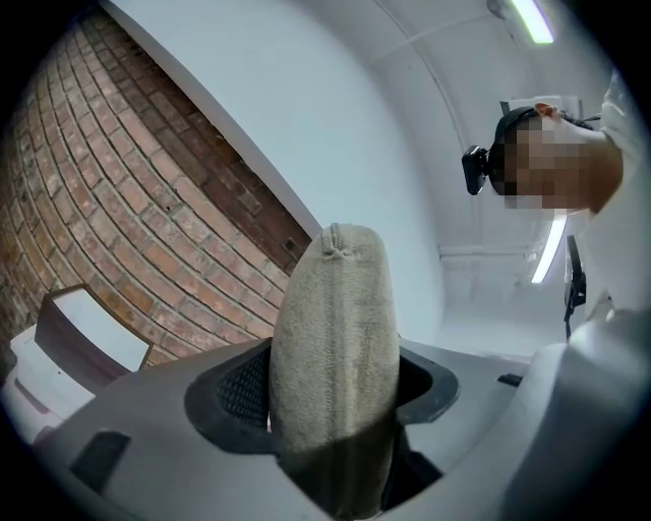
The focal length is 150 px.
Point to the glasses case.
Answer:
(336, 346)

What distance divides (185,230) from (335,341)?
0.467m

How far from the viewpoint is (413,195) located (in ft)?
3.321

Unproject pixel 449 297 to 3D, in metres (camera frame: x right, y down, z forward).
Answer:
(2.369, 0.638, 2.428)

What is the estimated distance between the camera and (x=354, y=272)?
0.083 m

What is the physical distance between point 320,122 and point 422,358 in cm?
65.9

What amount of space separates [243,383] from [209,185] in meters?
0.497

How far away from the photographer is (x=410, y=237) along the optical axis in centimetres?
94.5

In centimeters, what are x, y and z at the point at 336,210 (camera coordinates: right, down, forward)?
(3.8, -17.6, 48.5)

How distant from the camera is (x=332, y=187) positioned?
1.542ft

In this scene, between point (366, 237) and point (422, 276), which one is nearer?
point (366, 237)

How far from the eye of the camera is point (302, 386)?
0.217 feet

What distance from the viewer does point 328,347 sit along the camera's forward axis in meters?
0.071

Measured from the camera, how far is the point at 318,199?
0.438 metres

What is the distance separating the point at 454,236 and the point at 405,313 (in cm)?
133.9

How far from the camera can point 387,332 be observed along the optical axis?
0.072m

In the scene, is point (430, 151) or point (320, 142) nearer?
point (320, 142)

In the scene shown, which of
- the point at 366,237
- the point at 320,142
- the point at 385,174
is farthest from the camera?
the point at 385,174
